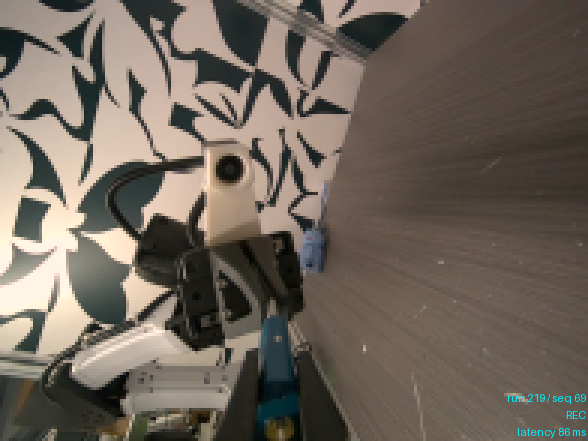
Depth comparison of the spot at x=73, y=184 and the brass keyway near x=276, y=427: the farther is the spot at x=73, y=184.
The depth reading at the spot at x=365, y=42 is 0.715 m.
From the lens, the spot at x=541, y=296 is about 0.222 m away.
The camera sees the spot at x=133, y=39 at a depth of 0.600 m.
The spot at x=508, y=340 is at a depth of 0.234 m.
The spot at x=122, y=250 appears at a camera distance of 0.632 m.
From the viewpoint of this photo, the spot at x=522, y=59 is 0.298 m away.
